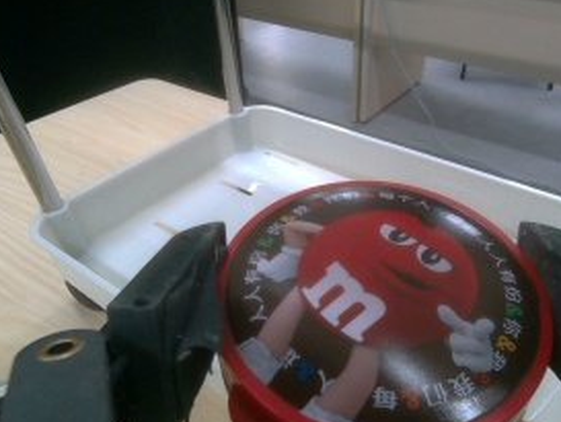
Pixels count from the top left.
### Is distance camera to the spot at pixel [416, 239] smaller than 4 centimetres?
No

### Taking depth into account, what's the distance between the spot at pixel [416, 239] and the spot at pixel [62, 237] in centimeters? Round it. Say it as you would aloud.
Twenty-six centimetres

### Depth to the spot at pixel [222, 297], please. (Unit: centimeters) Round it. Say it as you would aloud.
Eight centimetres

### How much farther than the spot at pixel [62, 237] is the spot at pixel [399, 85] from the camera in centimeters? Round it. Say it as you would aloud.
One hundred fifty-eight centimetres

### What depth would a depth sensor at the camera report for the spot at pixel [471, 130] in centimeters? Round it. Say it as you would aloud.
One hundred seventy centimetres

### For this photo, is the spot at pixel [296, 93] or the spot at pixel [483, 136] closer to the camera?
The spot at pixel [483, 136]

